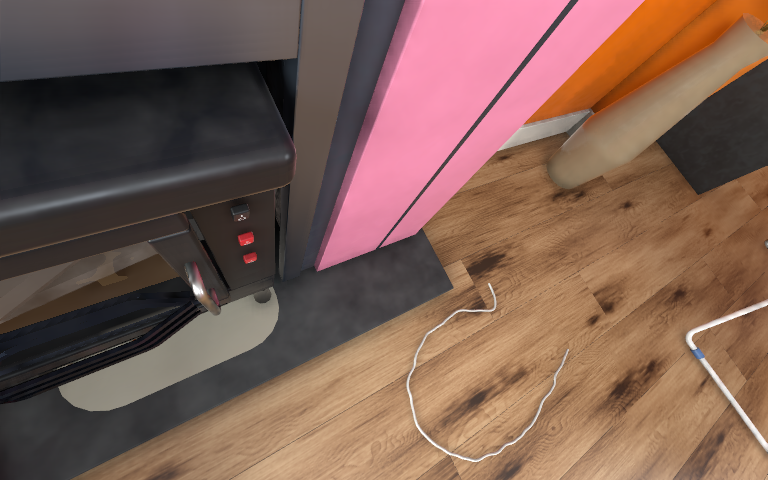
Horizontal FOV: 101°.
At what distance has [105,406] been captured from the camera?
0.54m

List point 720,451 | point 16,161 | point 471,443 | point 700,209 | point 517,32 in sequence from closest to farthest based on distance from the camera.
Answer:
point 16,161 → point 517,32 → point 471,443 → point 720,451 → point 700,209

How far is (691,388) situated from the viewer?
990mm

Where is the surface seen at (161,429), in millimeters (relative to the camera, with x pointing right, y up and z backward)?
(-383, -326, -553)

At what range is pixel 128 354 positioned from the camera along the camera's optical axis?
1.250 feet

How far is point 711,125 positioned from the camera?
1.31m

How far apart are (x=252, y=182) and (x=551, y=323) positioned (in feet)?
3.14

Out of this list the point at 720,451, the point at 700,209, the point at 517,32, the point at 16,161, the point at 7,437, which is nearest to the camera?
the point at 16,161

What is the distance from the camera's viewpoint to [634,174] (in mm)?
1330

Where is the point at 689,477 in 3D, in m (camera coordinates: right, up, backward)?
(0.829, -0.644, -0.871)

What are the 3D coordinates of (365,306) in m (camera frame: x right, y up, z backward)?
(-0.043, -0.154, -0.741)

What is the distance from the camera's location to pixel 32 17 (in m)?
0.13

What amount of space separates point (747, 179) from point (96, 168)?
8.050ft

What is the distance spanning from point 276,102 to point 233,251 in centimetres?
21.5

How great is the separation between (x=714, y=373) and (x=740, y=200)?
100.3 centimetres

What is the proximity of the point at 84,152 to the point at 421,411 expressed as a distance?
750mm

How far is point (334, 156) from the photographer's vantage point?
0.35m

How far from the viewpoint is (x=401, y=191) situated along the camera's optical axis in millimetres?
506

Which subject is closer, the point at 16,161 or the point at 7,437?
the point at 16,161

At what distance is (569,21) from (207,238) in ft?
1.29

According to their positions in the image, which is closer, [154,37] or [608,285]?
[154,37]

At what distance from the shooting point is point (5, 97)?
0.17 meters

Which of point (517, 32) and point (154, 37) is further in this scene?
point (517, 32)
